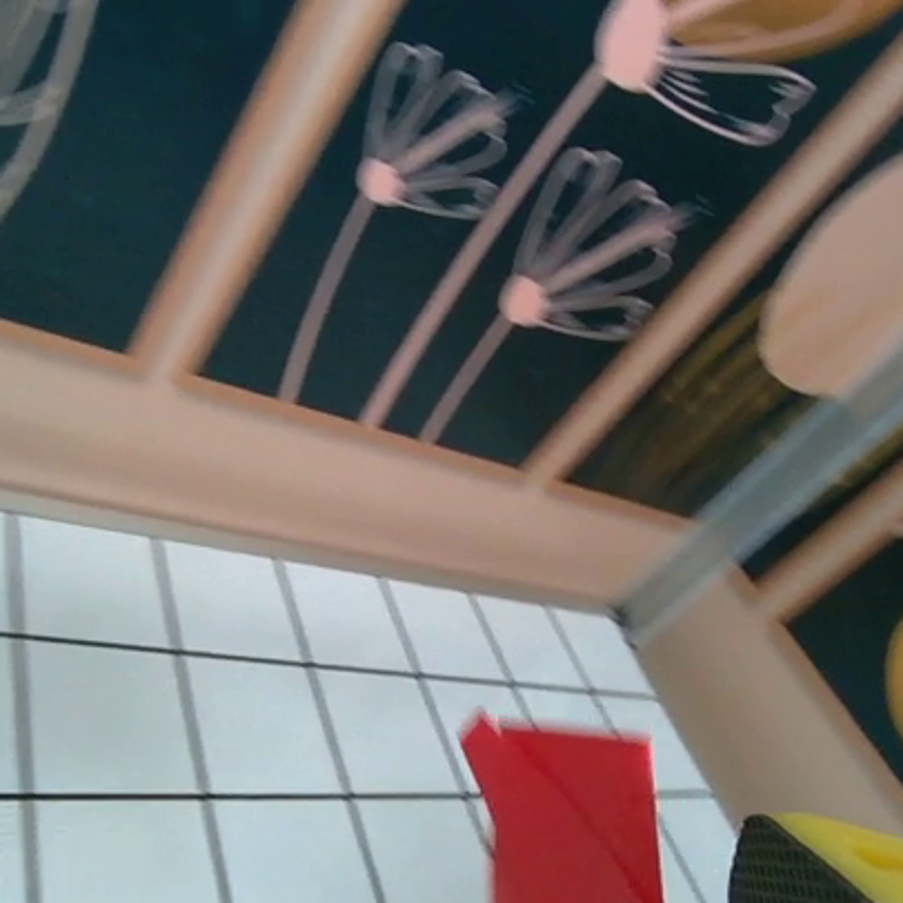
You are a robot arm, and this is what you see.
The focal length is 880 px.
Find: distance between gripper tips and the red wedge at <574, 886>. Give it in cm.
24.8 cm.
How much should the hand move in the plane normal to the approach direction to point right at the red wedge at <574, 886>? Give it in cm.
Right 7.8 cm, down 17.8 cm.
